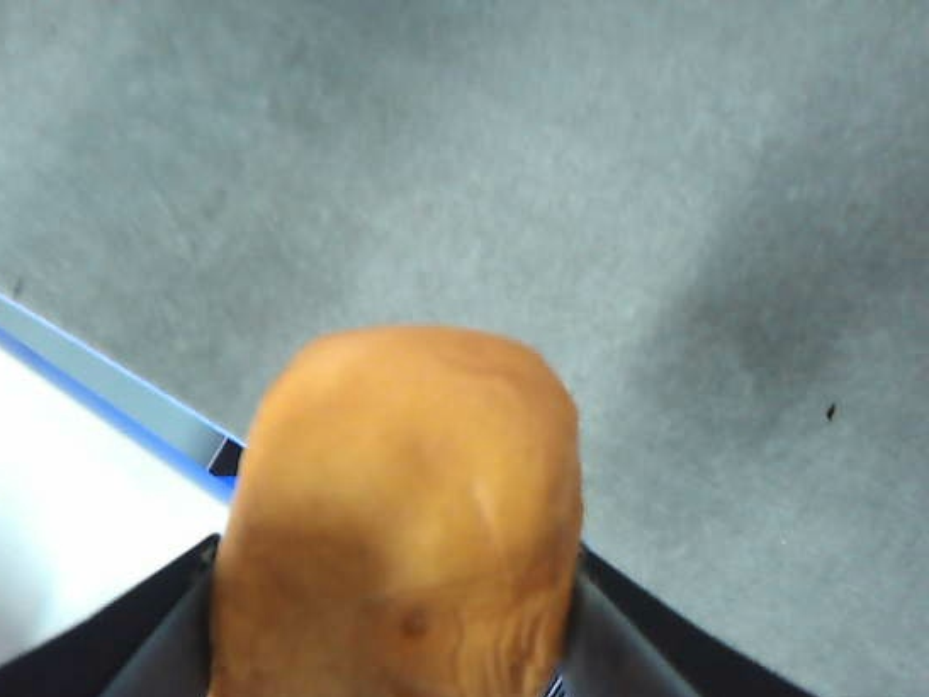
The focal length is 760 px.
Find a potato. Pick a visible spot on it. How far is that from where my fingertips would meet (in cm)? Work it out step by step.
Where the fingertips would meet: pixel (398, 553), depth ~ 13.4 cm
Potato: pixel (394, 577), depth ~ 9.5 cm
Forward = object depth - fingertip depth = 9.5 - 13.4 = -3.9 cm
Right of the fingertips ~ 0.0 cm
Down from the fingertips ~ -0.5 cm
Distance = sqrt(forward**2 + right**2 + down**2) = sqrt((-3.9)**2 + 0.0**2 + (-0.5)**2) = 3.9 cm
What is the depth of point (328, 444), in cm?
10.1
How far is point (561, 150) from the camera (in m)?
0.302
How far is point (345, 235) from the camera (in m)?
0.324
